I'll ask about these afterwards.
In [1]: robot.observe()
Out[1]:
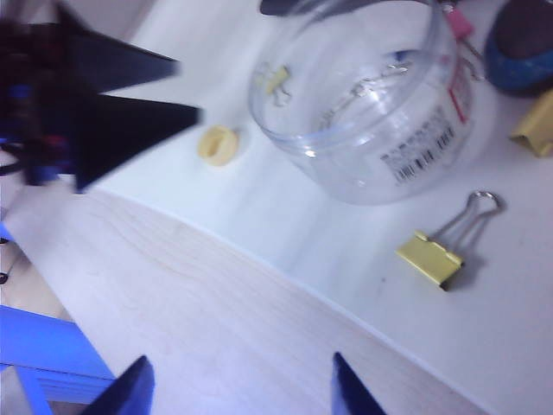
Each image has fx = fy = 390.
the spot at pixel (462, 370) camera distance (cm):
16.0
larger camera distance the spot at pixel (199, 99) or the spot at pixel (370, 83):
spot at pixel (199, 99)
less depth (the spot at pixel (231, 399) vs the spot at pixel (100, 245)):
spot at pixel (231, 399)
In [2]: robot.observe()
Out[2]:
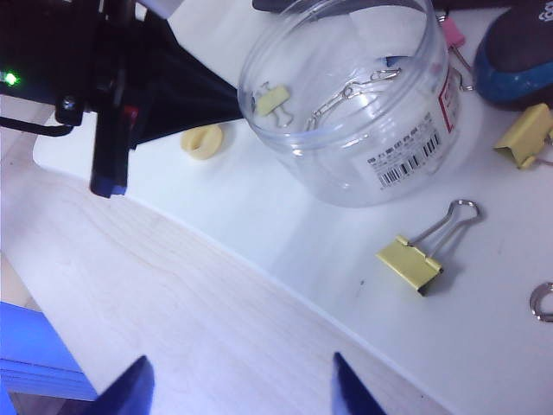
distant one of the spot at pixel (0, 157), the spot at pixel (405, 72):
spot at pixel (0, 157)
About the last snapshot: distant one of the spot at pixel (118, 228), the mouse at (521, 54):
spot at pixel (118, 228)
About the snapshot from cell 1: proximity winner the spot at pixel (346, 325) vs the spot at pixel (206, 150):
spot at pixel (346, 325)
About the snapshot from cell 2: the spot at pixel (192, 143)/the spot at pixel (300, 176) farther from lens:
spot at pixel (192, 143)
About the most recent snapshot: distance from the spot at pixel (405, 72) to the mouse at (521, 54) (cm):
5.7
